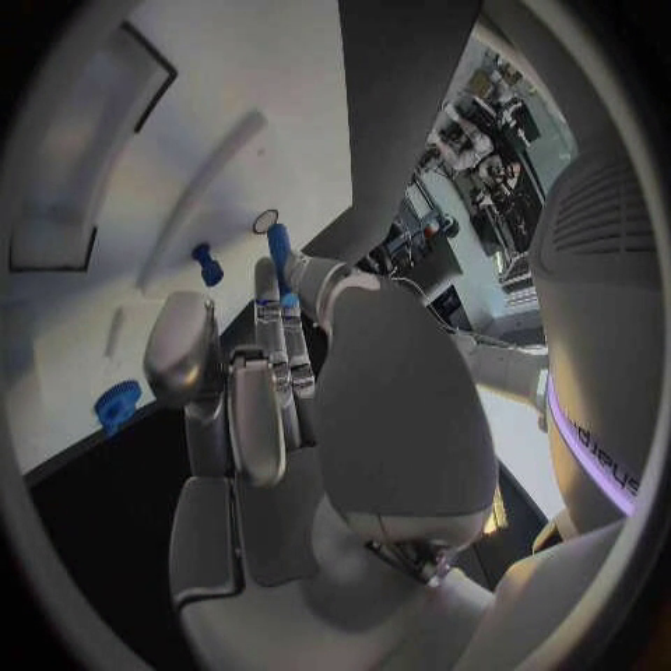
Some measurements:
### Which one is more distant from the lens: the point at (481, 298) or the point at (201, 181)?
The point at (481, 298), by depth.

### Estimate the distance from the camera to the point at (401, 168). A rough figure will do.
It's about 20 cm away.

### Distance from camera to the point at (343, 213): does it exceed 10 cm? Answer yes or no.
yes

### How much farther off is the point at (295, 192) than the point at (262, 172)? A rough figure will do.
The point at (295, 192) sits 4 cm further back.

